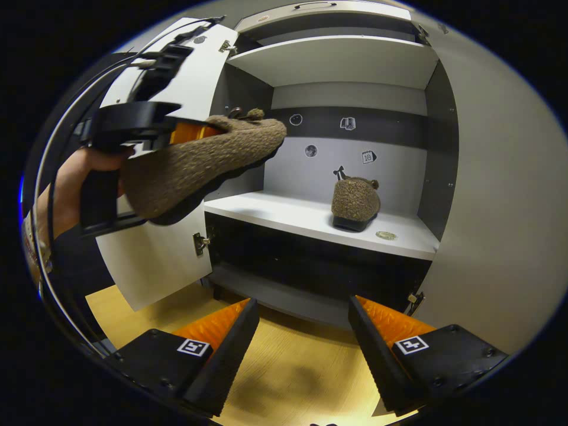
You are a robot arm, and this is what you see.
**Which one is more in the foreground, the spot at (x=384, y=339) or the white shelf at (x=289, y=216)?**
The nearer one is the spot at (x=384, y=339).

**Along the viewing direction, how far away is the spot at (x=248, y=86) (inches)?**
17.1 in or so.

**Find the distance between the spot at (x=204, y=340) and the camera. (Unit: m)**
The depth is 0.076 m.

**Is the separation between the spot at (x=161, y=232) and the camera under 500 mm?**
yes

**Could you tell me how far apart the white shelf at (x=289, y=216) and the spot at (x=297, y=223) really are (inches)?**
It's about 1.6 in.

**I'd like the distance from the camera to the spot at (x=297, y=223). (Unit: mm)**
327 mm or so.

